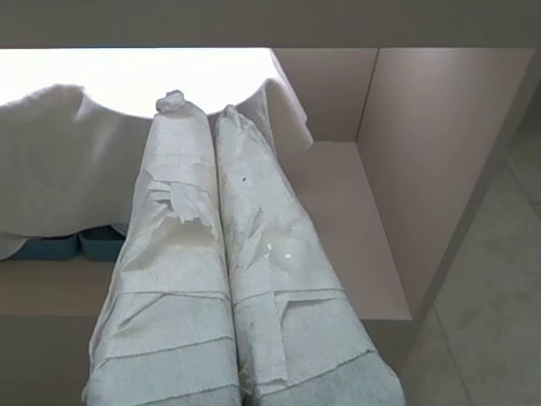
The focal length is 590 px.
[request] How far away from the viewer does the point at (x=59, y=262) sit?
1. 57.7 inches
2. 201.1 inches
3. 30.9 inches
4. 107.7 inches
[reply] 3
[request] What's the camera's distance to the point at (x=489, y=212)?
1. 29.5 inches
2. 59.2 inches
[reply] 2
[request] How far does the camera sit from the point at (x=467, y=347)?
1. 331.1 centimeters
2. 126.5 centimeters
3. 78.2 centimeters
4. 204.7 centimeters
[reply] 2
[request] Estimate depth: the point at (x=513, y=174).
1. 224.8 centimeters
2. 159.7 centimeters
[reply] 2
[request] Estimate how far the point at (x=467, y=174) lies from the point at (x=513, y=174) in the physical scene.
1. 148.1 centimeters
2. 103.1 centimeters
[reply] 2
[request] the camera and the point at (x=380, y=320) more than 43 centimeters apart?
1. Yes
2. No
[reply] 1
